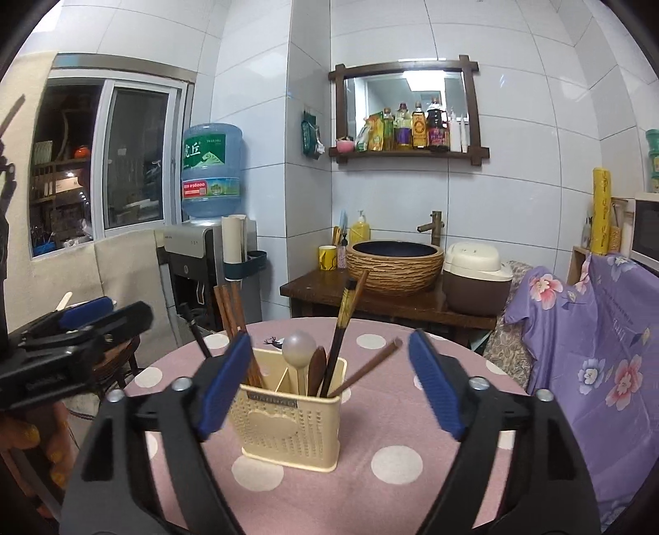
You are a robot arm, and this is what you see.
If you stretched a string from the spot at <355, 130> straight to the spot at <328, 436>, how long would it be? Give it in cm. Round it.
129 cm
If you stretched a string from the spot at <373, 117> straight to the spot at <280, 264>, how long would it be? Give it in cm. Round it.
80 cm
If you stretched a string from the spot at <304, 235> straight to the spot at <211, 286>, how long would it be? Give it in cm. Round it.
46 cm
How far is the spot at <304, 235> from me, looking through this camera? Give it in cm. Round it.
111 cm
